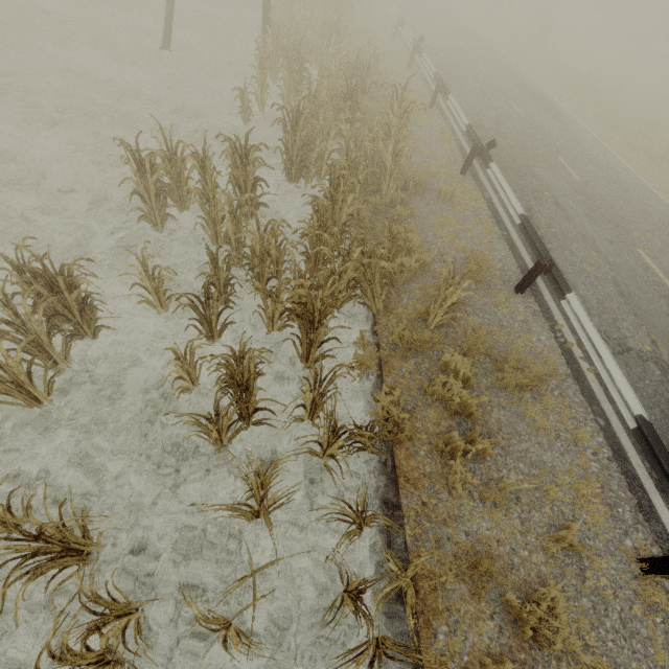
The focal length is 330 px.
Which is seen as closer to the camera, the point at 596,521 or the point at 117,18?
the point at 596,521

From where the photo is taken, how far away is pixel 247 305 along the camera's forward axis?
20.9 feet

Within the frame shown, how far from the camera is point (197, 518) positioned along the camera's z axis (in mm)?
4254

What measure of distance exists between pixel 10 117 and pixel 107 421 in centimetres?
935

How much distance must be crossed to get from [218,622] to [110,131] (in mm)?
11258

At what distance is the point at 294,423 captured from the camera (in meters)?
5.18

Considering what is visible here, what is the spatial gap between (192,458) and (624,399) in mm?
6415

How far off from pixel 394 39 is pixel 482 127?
1149cm

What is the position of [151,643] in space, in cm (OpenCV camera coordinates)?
(-194, 327, 354)

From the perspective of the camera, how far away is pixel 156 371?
5.30m

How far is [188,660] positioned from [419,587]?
8.59 ft

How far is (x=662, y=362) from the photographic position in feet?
21.4

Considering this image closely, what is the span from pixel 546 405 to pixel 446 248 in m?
4.04

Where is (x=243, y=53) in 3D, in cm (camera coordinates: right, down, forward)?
(-390, -1196, 1426)

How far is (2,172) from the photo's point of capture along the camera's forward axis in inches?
290

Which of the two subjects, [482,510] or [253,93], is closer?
[482,510]

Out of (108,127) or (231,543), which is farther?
(108,127)

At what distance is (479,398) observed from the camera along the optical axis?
530 cm

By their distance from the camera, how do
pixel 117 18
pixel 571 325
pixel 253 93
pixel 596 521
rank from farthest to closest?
pixel 117 18, pixel 253 93, pixel 571 325, pixel 596 521

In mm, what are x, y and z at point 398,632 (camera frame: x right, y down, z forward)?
(730, 3391, 3801)

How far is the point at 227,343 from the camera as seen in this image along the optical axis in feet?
19.1

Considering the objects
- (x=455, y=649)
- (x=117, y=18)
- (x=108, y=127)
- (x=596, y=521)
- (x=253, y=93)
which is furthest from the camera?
(x=117, y=18)

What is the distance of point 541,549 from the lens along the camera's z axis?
4.32 m
